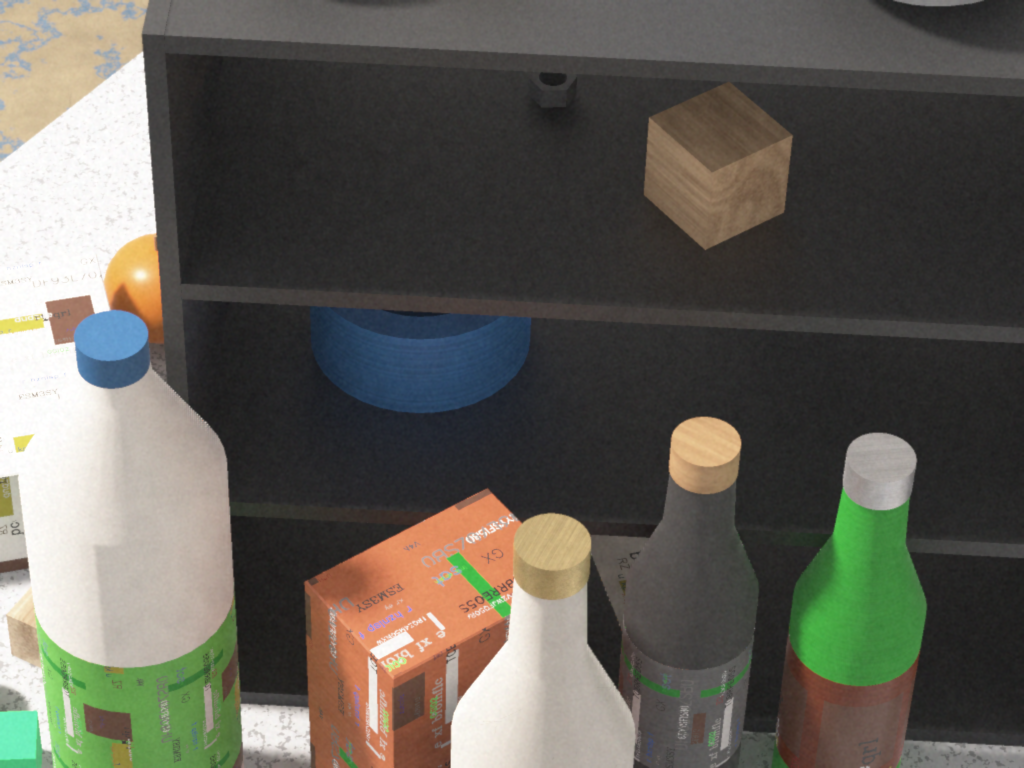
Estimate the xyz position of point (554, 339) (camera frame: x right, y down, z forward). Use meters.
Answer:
(0.021, -0.022, 1.540)

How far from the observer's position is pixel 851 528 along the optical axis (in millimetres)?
1381

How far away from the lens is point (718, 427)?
1376mm

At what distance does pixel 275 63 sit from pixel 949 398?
357 millimetres

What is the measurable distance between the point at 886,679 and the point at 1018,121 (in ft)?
0.861

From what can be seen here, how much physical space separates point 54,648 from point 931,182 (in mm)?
440

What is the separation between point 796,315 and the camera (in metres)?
1.358

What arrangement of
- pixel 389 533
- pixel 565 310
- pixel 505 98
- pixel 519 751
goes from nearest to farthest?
pixel 519 751 → pixel 565 310 → pixel 505 98 → pixel 389 533

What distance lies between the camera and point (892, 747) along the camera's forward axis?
146.9 cm

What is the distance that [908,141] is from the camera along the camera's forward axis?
4.735ft

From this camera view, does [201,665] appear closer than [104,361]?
No

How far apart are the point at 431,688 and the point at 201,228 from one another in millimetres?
225

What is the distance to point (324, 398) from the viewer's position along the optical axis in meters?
1.507

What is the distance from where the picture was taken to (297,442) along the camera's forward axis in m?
1.486

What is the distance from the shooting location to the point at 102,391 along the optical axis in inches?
50.96

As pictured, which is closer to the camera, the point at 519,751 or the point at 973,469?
the point at 519,751

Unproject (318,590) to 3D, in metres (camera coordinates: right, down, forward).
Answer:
(-0.083, 0.089, 1.369)
